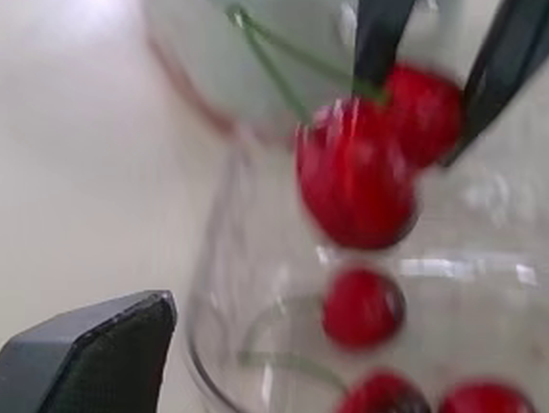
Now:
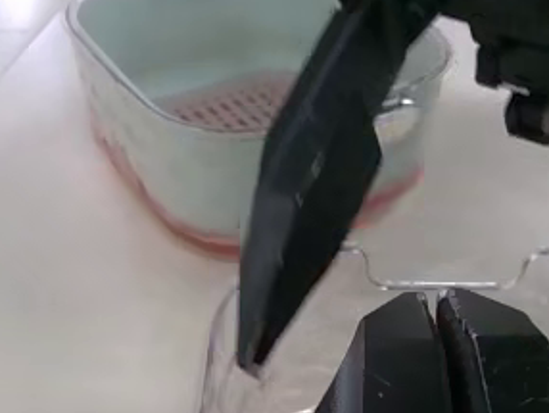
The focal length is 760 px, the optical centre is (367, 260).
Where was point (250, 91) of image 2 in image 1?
[292, 16]
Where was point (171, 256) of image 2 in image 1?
[210, 143]
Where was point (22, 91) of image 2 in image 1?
[85, 11]
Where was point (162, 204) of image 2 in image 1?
[204, 92]
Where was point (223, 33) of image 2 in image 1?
out of view
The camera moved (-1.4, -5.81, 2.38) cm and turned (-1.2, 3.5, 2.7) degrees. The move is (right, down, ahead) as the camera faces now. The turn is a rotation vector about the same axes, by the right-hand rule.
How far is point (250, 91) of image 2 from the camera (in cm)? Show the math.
In image 1: (292, 16)
Lens distortion: small
With the camera's turn undone = (292, 16) rotated by (1.2, -3.5, -2.7) degrees = (232, 1)
Disparity in y = 1 - 91 = -90 px
Pixels from centre = 1 - 260 = -259 px
Depth = (focal length × move down - pixels from centre × move ahead) / disparity = (760 × (-5.81) - (-259) × 2.38) / (-90) = (-4415.6 - (-616.42)) / (-90) = -3799.18 / (-90) = 42.2 cm
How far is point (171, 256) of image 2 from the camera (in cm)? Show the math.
In image 1: (210, 143)
Lens distortion: small
With the camera's turn undone = (210, 143) rotated by (1.2, -3.5, -2.7) degrees = (154, 134)
Disparity in y = 134 - 256 = -122 px
Pixels from centre = 134 - 260 = -126 px
Depth = (focal length × move down - pixels from centre × move ahead) / disparity = (760 × (-5.81) - (-126) × 2.38) / (-122) = (-4415.6 - (-299.88)) / (-122) = -4115.72 / (-122) = 33.7 cm
